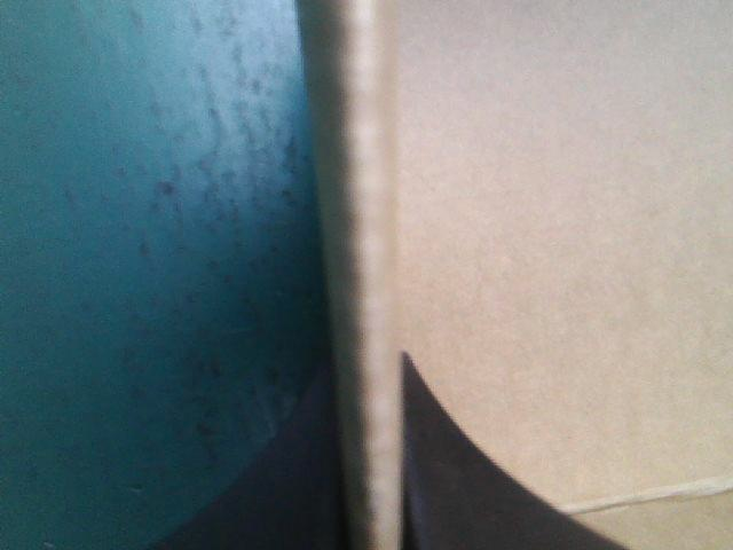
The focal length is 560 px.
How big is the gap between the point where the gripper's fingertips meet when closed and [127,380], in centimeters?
8.7

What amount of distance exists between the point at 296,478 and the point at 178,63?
12.8 cm

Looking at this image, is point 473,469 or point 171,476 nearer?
point 473,469

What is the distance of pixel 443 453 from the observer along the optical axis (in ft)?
0.258

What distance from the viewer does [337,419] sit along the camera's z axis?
9.0 centimetres

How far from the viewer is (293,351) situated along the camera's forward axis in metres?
0.175

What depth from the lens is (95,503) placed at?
0.563 ft

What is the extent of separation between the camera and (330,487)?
7.2 cm

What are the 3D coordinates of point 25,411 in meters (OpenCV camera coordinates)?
(-0.097, 0.048, 0.166)

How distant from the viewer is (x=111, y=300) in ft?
0.545

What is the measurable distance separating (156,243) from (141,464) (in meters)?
0.067

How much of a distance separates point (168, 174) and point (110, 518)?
0.345 ft

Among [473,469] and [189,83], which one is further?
[189,83]

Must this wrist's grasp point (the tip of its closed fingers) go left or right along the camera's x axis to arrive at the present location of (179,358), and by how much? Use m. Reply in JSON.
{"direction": "left", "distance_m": 0.056}

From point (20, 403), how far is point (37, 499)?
0.097 feet

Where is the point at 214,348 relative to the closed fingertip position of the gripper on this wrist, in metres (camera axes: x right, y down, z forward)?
(-0.046, -0.001, 0.052)

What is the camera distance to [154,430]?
0.172 meters

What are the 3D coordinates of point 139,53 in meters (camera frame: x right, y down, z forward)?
(-0.062, -0.054, 0.160)

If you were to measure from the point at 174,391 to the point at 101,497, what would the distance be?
0.127 ft

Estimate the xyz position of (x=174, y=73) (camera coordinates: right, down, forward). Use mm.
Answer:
(-53, -49, 161)

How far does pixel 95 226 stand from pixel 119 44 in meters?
0.051

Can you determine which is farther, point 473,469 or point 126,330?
point 126,330

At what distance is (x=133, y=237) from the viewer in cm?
16.5

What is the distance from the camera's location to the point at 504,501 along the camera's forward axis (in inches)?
2.63

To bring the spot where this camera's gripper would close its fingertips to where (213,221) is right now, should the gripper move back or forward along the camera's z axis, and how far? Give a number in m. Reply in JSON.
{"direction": "forward", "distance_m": 0.047}
